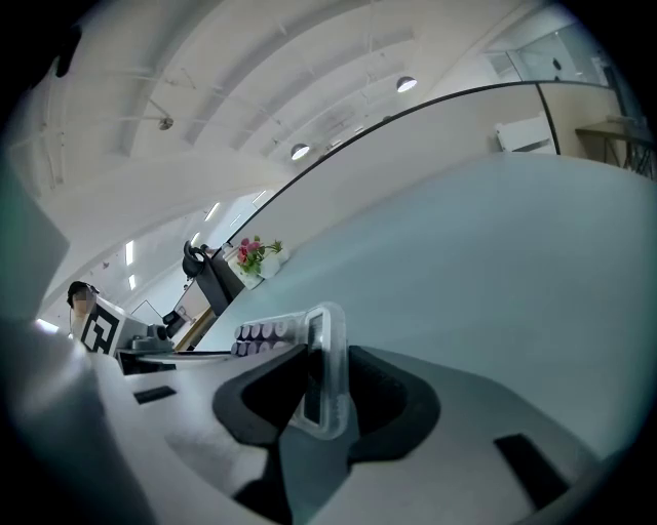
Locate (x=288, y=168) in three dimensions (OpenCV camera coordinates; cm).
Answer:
(-157.3, -395.5, 551.6)

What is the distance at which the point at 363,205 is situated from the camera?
55.3cm

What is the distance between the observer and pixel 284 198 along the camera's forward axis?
1.957ft

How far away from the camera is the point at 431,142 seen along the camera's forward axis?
1.261ft

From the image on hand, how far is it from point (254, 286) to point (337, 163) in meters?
0.546

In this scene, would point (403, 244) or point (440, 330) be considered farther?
point (403, 244)

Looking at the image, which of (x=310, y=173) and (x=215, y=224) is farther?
(x=215, y=224)

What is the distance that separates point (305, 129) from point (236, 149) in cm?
229.5

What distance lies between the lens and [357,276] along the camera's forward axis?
0.247 meters

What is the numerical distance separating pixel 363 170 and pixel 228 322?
67.8 cm

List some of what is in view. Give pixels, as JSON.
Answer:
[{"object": "calculator", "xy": [325, 374]}]

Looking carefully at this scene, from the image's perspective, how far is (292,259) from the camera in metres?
0.554

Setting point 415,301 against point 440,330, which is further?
point 415,301

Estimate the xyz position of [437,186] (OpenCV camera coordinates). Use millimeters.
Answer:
(306, -226, 351)

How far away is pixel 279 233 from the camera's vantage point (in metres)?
0.684

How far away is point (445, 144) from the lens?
1.226ft

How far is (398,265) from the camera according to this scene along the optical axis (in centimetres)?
20.9

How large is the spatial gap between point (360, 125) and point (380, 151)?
632.1 cm
